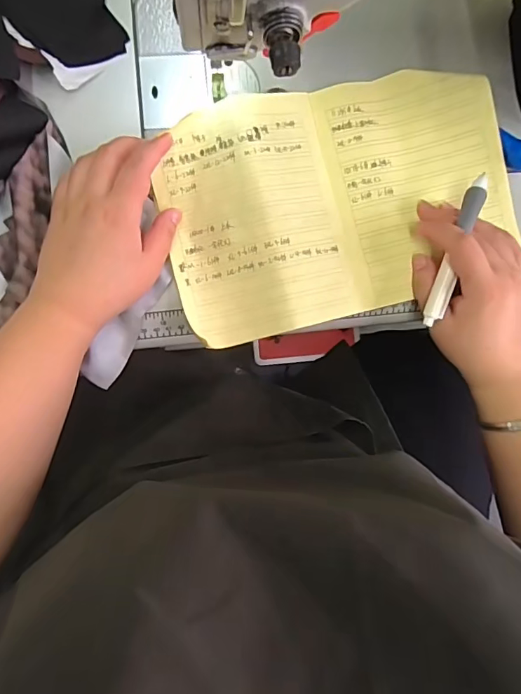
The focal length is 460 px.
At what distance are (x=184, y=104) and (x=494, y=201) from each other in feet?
0.901

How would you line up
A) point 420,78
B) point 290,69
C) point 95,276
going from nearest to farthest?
1. point 290,69
2. point 95,276
3. point 420,78

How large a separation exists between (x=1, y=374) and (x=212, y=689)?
0.699 ft

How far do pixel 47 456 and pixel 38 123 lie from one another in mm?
244

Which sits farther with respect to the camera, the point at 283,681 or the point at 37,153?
the point at 37,153

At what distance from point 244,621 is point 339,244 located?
10.80 inches

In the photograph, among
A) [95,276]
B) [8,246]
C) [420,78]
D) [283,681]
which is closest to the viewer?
[283,681]

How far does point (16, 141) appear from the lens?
12.82 inches

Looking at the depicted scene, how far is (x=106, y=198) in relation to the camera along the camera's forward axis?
0.315 metres

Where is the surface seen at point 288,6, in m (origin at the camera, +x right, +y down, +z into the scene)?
(0.016, -0.189, 0.249)

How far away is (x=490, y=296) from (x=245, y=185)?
199 mm

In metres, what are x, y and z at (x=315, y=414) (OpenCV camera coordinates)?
(0.059, 0.071, 0.494)

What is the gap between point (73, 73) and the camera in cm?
36.2

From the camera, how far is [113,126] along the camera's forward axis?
0.373m

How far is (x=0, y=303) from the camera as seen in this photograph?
0.346 m

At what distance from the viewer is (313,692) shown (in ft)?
0.622

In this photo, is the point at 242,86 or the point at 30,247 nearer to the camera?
the point at 30,247

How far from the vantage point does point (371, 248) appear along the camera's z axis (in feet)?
1.255

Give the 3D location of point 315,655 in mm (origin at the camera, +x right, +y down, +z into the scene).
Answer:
(23, 128, 198)

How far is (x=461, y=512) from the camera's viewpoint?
0.259 metres

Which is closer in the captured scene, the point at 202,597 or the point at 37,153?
the point at 202,597

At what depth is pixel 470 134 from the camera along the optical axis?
1.254 ft

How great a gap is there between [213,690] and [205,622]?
2.3 cm
